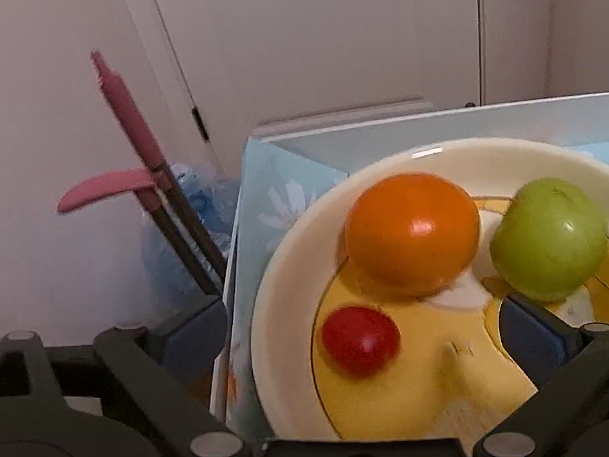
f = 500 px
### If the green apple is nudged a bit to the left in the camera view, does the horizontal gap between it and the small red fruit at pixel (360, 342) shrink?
yes

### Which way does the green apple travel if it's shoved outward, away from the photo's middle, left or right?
right

